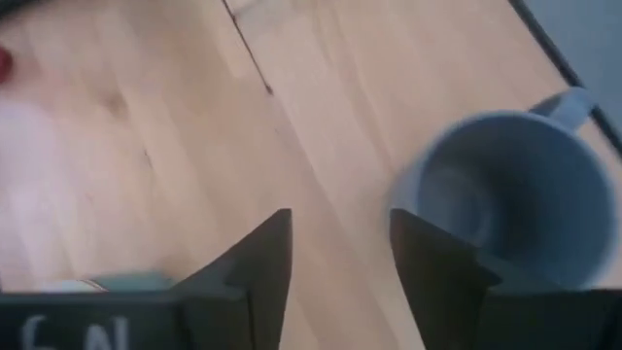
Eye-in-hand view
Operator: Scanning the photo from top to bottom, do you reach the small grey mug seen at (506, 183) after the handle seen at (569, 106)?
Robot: yes
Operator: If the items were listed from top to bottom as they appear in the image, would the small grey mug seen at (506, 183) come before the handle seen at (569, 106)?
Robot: no
